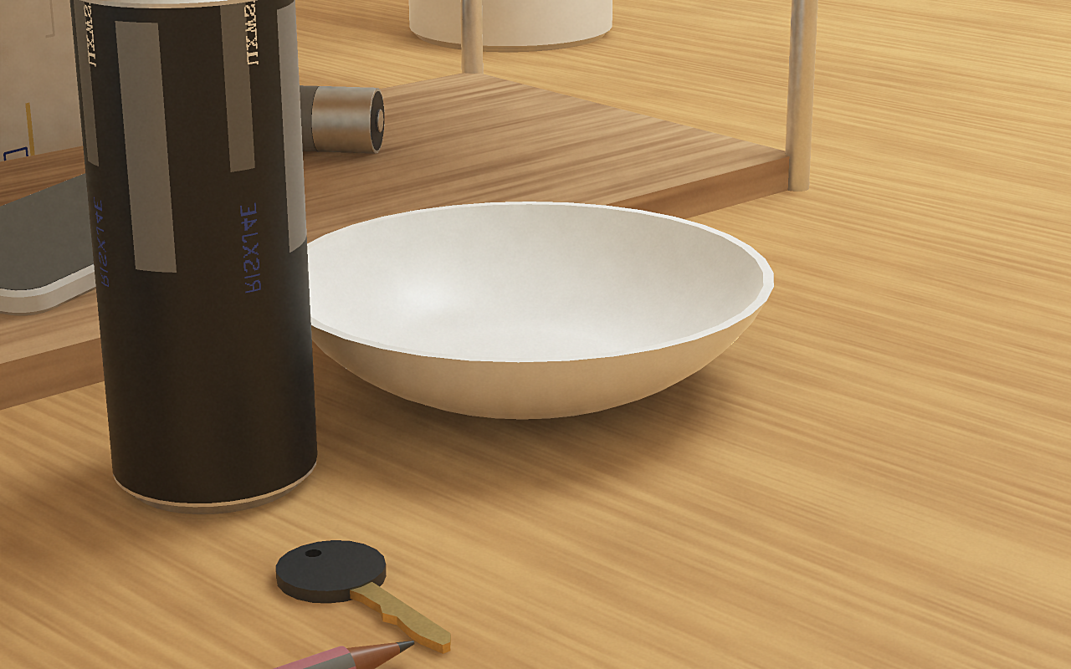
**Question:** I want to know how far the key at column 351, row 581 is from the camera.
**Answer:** 43.7 centimeters

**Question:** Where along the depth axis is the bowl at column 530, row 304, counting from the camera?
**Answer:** 60.5 centimeters

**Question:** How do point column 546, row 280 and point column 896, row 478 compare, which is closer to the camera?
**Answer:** Point column 896, row 478

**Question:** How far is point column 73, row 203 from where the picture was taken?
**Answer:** 66.0 centimeters

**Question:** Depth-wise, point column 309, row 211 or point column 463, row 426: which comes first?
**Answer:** Point column 463, row 426

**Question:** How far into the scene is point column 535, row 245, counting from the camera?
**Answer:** 61.7 centimeters

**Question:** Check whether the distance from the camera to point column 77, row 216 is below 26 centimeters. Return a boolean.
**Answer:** False

